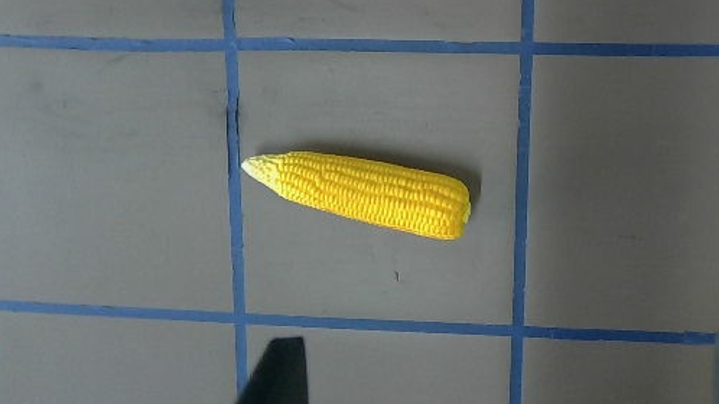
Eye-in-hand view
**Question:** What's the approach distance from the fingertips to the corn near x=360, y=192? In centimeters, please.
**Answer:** 34.5 centimeters

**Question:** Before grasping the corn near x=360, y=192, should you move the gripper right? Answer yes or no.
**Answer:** no

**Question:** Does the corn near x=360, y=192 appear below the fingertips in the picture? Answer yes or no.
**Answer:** no

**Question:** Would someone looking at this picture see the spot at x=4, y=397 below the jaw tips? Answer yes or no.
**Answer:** yes

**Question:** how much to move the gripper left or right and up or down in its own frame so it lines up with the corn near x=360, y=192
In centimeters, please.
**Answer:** left 8.3 centimeters, down 4.2 centimeters

